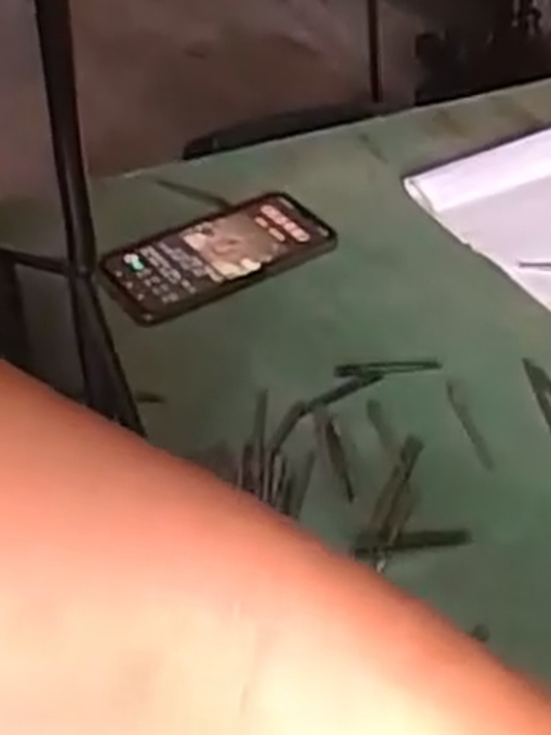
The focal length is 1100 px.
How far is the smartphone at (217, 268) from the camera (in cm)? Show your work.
Opposite edges: (111, 297), (320, 218)
Physical size parallel to the image plane ≈ 15.6 cm
Apparent size = √((320 − 111)² + (297 − 218)²) = 223 px
Depth = focal length × physical size / apparent size = 1100 × 15.6 / 223 = 77.0 cm
